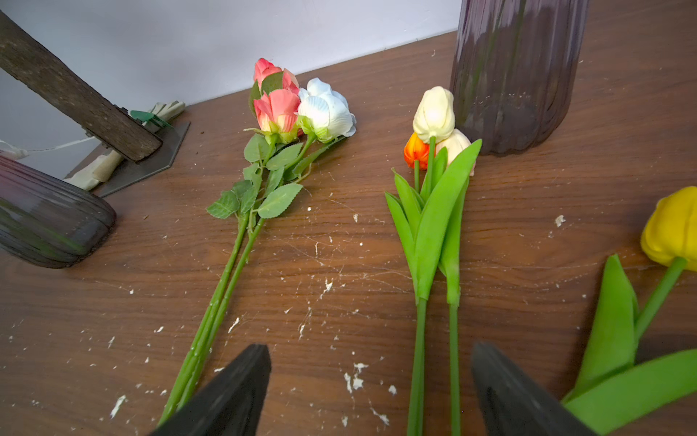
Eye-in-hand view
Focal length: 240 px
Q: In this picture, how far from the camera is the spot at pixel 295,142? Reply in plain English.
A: I'd say 361 mm.
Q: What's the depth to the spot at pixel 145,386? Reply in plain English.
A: I'd say 210 mm.
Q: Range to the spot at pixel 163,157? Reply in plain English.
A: I'd say 470 mm.
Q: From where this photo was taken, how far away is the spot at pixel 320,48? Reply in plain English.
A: That's 482 mm.
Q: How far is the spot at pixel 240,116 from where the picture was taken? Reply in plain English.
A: The camera is 490 mm from the spot at pixel 240,116.
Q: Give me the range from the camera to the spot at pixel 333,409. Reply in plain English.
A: Around 161 mm.
